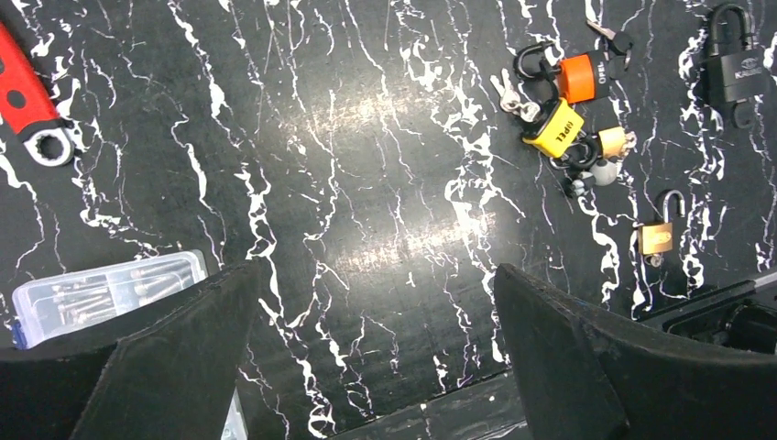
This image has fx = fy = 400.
Operator: How far must the fingertips go to be at the key at (621, 41) in inches? Leave out the unit.
Robot: 15.6
Operator: How far to the side of the end effector does the red-handled wrench lie in inches?
Robot: left 10.9
Operator: Please report the distance between the lens and the red-handled wrench. Answer in inches. Leave out the unit.
Robot: 12.2
